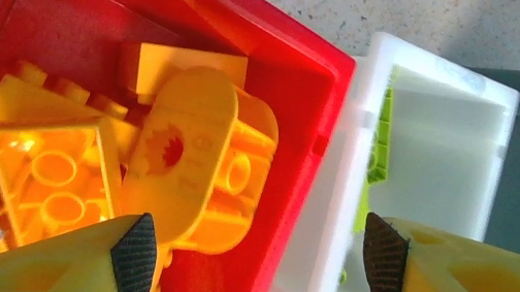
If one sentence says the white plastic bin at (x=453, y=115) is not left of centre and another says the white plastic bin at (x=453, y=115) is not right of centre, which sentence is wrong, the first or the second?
the second
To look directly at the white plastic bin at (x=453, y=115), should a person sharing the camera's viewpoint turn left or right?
right
